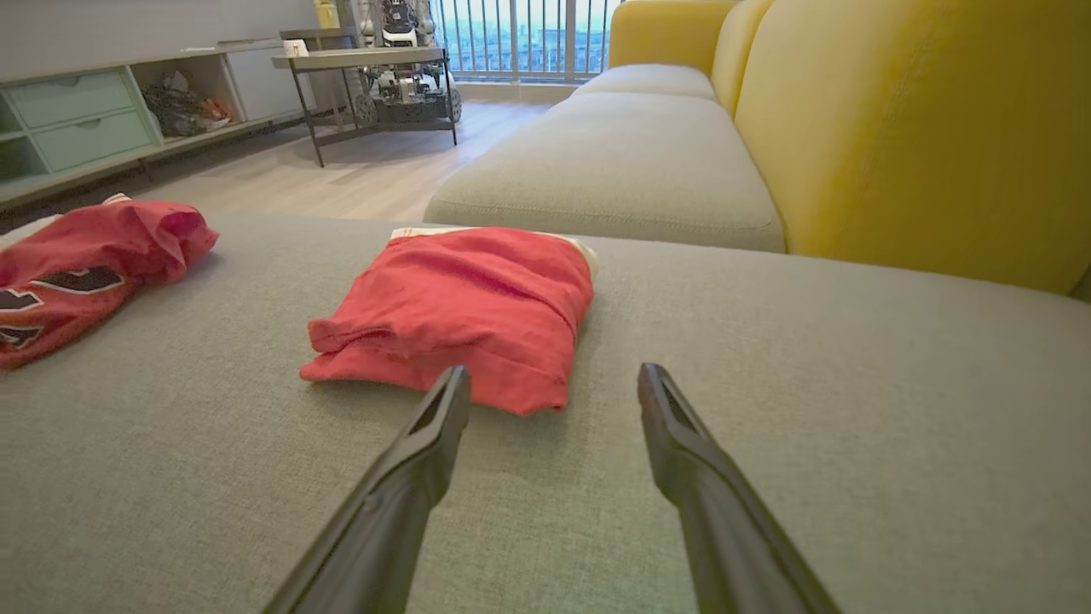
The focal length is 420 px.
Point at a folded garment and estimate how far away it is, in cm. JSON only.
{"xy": [464, 310], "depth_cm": 21.8}
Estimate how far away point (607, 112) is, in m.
1.07
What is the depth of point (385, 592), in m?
0.06
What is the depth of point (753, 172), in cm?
75.2
